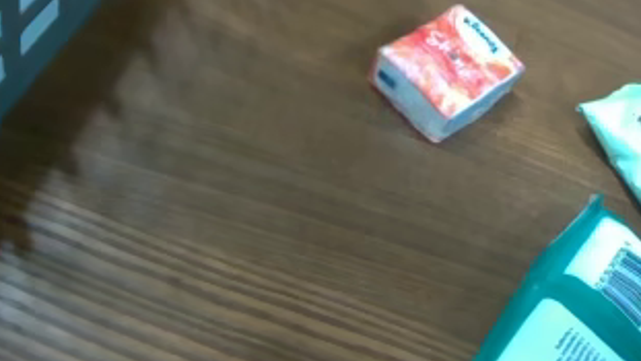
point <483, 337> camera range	30.4 centimetres
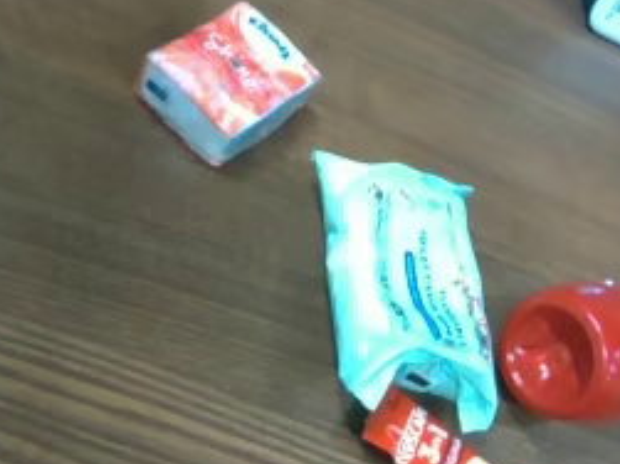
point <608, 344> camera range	33.4 centimetres
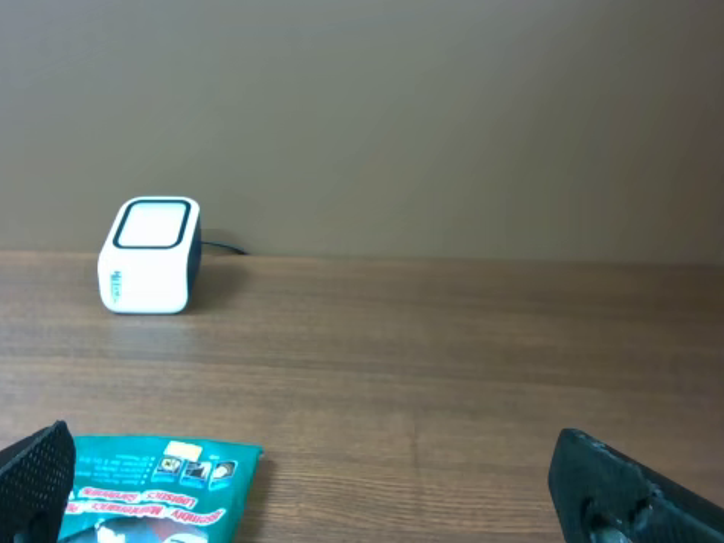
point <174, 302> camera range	48.0 centimetres
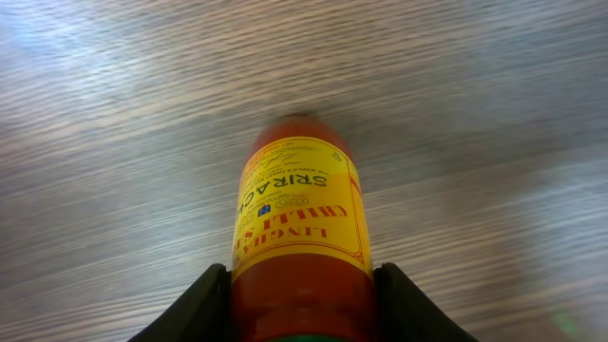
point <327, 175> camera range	11.1 centimetres
